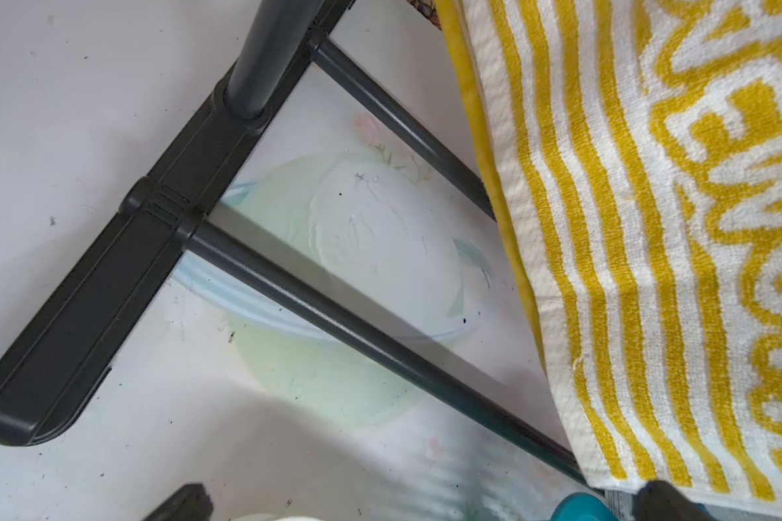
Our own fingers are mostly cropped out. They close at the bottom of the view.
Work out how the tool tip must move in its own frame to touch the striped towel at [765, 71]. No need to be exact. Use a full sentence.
Measured from the fingertips in the tool frame, the striped towel at [765, 71] lies 10cm to the right, 8cm up and 9cm forward.
